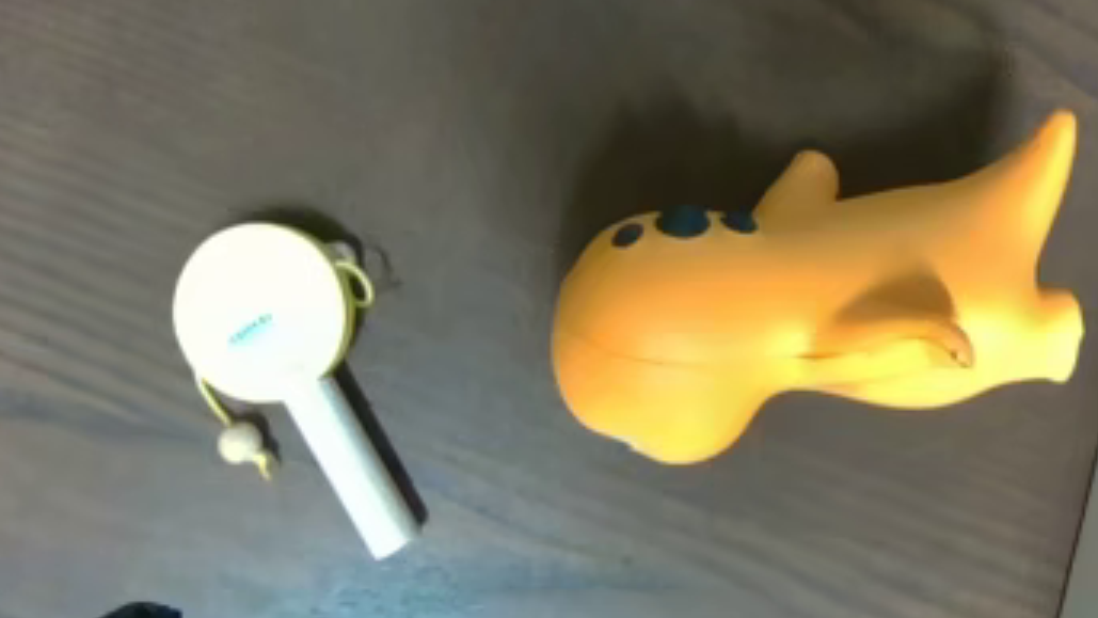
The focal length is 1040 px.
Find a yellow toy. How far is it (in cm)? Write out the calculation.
Location: (865, 296)
Endpoints: (550, 351), (1041, 242)
Size in pixels = sqrt((1041 - 550)^2 + (351 - 242)^2) = 503 px
True size: about 13.1 cm
Distance = focal length * true size / size in pixels = 1040 * 13.1 / 503 = 27.1 cm
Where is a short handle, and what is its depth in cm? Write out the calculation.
Location: (318, 405)
Endpoints: (308, 388), (399, 546)
Size in pixels = sqrt((399 - 308)^2 + (546 - 388)^2) = 182 px
True size: about 5.1 cm
Distance = focal length * true size / size in pixels = 1040 * 5.1 / 182 = 29.1 cm
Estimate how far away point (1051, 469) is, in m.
0.327
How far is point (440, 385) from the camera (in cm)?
30.9
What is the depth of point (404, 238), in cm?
31.1
